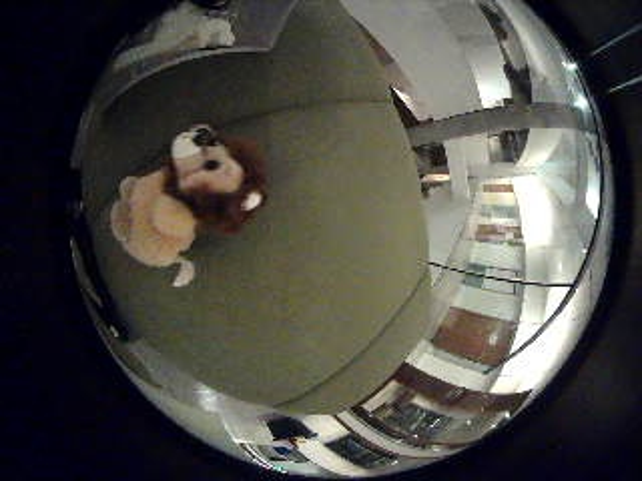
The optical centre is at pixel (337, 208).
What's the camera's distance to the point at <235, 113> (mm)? The depth is 145 mm.
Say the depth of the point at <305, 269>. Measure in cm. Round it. Roughly 21 cm from the viewpoint.
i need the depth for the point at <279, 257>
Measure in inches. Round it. Maybe 7 in.
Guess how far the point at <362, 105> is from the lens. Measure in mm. About 270 mm.
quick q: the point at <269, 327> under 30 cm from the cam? Yes
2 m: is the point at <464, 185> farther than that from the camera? Yes
